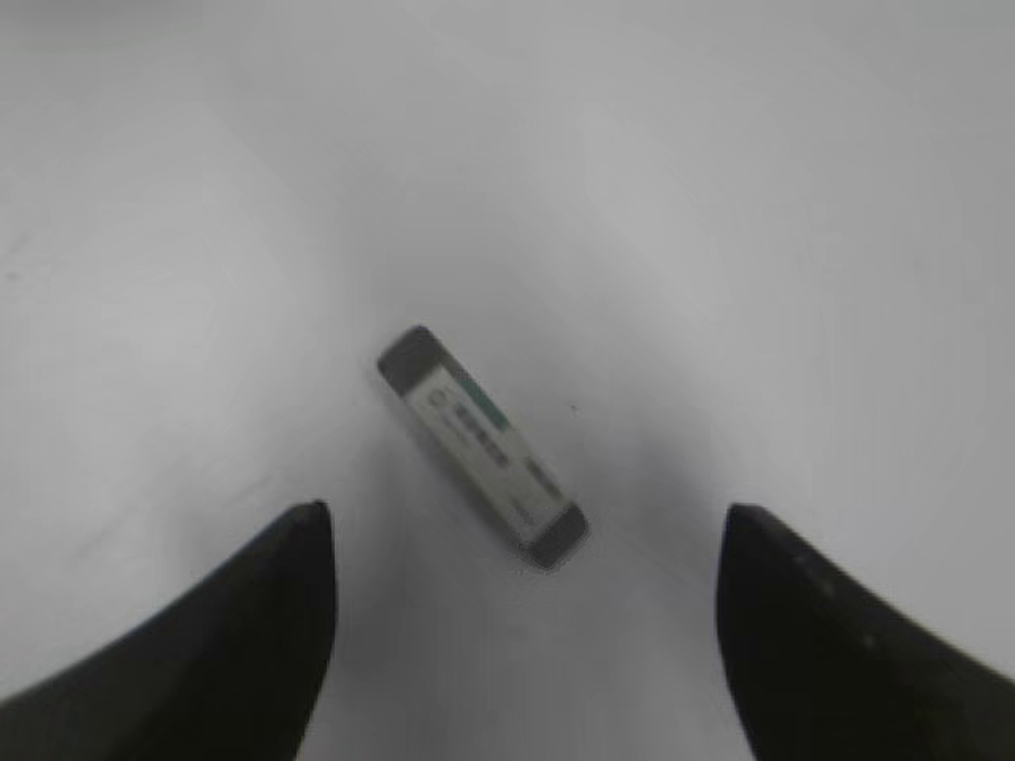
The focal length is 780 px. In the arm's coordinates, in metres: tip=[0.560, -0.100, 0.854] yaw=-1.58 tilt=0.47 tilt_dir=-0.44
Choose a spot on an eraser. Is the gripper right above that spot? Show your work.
Eraser: at (484, 446)
Going straight down, the gripper lands at: (459, 513)
Error right in the image ≈ 0.004 m
Error up in the image ≈ 0.017 m
Image right, in the arm's axes = (cos(yaw), sin(yaw)) = (cos(-1.58), sin(-1.58)) = (-0.009, -1.000)
Image up, in the arm's axes = (-sin(yaw), cos(yaw)) = (1.000, -0.009)
Move = error right × image right + error up × image up = 0.004 × (-0.009, -1.000) + 0.017 × (1.000, -0.009) = (0.017, -0.004) m
Target = tip + move = (0.560, -0.100) + (0.017, -0.004) = (0.577, -0.104) m
Length of the move = √(0.017² + (-0.004)²) = 0.017 m
Lined up (within 0.02 m)? 0.017 < 0.02, so yes
